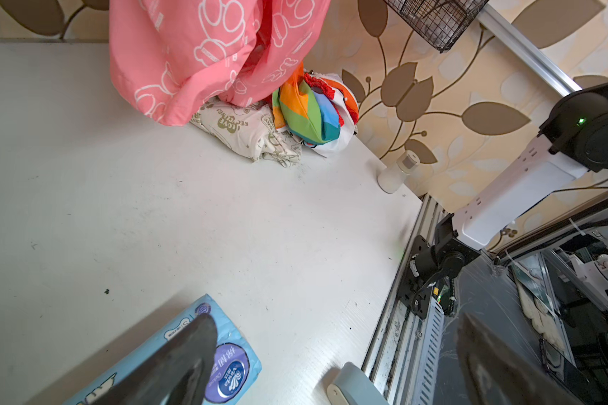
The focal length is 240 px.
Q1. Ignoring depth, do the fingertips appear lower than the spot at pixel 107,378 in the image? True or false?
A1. false

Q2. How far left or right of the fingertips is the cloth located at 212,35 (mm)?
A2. 120 mm to the left

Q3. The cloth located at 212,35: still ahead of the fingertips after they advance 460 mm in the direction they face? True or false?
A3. false

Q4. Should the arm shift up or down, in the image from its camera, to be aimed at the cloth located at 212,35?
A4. up

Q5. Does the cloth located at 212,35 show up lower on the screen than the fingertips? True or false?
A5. false

